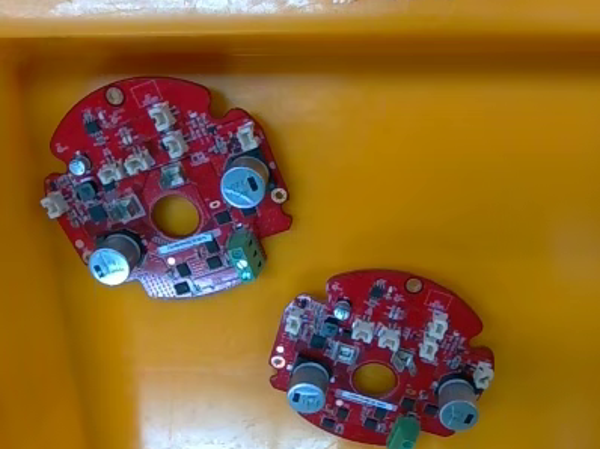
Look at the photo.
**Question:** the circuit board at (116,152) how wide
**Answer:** 8.4 centimetres

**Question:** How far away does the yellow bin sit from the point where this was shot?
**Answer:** 21.9 centimetres

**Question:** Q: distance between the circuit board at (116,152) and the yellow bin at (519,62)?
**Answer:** 15.4 centimetres

